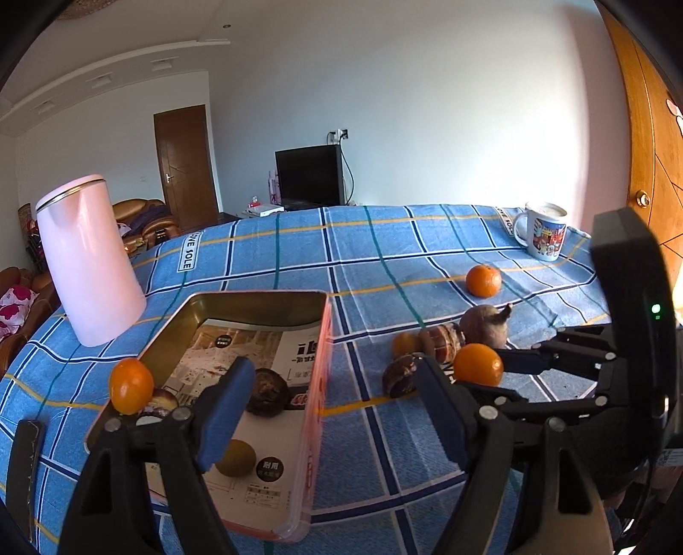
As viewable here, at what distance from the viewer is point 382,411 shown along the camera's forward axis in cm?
17.2

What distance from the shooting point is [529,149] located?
0.783 metres

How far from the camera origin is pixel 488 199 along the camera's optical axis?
105.8 cm

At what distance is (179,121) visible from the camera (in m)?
2.935

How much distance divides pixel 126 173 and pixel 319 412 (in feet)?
14.299

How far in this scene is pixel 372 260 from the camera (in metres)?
0.386

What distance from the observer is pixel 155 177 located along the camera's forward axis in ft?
9.956

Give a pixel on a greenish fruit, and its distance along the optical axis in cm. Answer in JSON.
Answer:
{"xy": [236, 458], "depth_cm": 13.3}

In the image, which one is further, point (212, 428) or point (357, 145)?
point (357, 145)

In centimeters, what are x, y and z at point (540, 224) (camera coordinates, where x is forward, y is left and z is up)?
(34.9, -37.1, 12.2)

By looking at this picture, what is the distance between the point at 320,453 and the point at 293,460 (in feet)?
0.062

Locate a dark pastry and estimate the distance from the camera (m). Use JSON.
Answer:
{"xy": [267, 391], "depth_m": 0.168}

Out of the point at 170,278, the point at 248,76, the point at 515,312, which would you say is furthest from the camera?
the point at 248,76

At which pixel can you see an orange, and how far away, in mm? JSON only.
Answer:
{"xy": [130, 385], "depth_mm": 123}

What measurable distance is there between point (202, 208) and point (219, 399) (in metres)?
4.581

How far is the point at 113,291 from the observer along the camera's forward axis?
0.253 m

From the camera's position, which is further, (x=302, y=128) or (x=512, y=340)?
(x=302, y=128)

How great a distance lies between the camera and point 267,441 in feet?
0.505

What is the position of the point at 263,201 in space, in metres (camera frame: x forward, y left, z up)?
(2.800, 0.817, 1.044)

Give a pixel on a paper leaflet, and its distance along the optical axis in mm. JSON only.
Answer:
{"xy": [239, 350], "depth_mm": 238}

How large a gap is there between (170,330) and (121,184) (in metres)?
4.196
